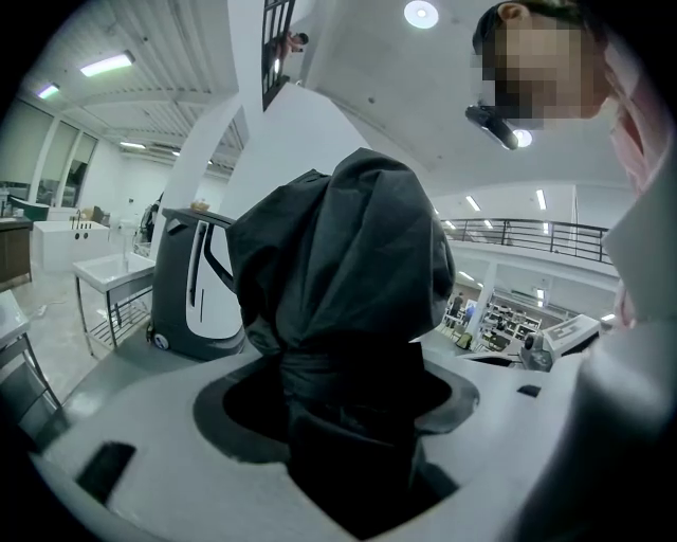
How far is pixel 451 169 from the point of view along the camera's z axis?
15.242ft

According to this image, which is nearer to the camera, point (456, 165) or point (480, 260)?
point (480, 260)

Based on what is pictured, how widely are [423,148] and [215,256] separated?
6.80 m

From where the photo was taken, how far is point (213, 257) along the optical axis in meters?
0.85

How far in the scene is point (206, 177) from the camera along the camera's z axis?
124.72 inches

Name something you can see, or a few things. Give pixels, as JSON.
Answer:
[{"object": "folded black umbrella", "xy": [340, 265]}]

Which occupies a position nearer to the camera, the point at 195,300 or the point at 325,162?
the point at 195,300

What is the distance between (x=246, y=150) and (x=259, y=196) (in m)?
0.76

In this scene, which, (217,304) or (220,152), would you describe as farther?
(220,152)

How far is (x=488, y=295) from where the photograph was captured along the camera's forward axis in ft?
10.79

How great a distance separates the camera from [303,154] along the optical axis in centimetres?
211.0

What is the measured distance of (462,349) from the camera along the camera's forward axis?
3074mm

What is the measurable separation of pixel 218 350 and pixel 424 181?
802.0 cm

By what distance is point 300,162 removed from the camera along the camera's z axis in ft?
6.98

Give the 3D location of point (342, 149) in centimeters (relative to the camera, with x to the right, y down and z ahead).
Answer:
(4.8, -200.2, 228.3)

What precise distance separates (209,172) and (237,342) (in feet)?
15.30

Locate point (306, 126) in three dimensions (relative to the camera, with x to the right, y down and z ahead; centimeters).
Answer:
(-52.9, -230.7, 202.1)

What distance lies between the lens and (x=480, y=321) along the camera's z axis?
3321mm
